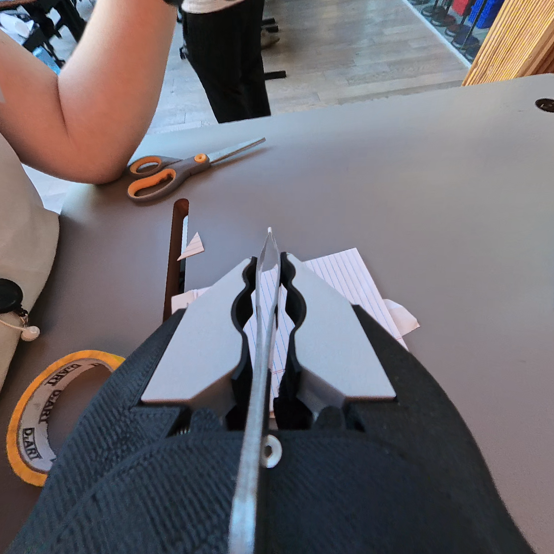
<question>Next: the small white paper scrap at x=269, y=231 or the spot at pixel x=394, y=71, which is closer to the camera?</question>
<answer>small white paper scrap at x=269, y=231</answer>
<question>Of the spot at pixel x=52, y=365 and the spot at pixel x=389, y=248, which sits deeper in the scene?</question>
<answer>spot at pixel x=389, y=248</answer>
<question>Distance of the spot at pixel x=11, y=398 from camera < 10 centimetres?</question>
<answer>nope</answer>
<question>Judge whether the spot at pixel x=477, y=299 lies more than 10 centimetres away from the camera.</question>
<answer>yep</answer>
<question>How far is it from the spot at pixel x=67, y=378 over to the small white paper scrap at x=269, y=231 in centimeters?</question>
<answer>23.6</answer>
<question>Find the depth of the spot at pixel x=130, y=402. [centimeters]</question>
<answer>6.2</answer>
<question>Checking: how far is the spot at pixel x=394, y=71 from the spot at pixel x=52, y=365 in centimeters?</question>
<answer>313.9</answer>
